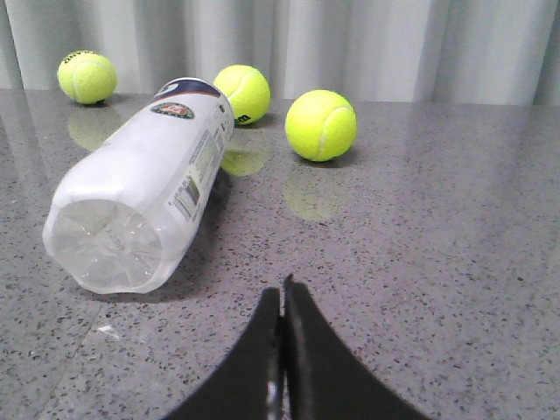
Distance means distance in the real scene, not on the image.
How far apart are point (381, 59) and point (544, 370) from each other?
19.54 inches

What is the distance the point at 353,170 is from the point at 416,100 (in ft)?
0.954

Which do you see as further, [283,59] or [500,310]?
[283,59]

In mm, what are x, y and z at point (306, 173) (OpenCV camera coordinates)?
(27, -24, 390)

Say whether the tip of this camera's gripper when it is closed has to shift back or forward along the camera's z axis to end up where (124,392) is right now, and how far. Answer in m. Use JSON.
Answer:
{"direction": "forward", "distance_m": 0.067}

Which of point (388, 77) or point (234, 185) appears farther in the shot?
point (388, 77)

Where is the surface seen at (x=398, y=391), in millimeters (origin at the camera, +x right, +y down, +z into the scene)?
(52, 83, 187)

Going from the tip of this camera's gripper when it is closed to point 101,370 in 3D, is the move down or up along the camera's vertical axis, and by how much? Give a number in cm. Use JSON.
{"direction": "down", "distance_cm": 4.4}

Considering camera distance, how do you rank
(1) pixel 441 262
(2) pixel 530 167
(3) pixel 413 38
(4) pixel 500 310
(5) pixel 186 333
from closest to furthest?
(5) pixel 186 333 < (4) pixel 500 310 < (1) pixel 441 262 < (2) pixel 530 167 < (3) pixel 413 38

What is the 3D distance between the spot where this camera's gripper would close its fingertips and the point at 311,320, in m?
0.026

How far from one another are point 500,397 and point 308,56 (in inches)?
20.08

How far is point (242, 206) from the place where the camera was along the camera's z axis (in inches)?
13.04

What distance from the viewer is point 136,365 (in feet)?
0.641

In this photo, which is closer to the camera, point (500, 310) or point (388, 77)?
point (500, 310)

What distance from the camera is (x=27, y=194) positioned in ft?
1.110

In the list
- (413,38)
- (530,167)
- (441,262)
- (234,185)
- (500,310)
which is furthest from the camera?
(413,38)

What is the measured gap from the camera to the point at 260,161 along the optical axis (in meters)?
0.412

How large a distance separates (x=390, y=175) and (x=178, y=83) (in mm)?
204

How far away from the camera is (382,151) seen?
0.447 metres

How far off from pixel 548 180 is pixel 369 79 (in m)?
0.303

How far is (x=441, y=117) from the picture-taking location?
0.567 meters

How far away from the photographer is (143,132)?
0.840 feet

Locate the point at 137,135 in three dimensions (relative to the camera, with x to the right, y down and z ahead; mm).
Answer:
(-81, -38, 251)

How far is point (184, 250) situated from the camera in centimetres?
22.7

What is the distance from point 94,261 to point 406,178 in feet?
0.893

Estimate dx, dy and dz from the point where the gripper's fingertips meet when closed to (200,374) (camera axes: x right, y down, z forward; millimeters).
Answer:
(-37, 46, 76)

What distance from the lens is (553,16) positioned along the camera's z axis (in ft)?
1.911
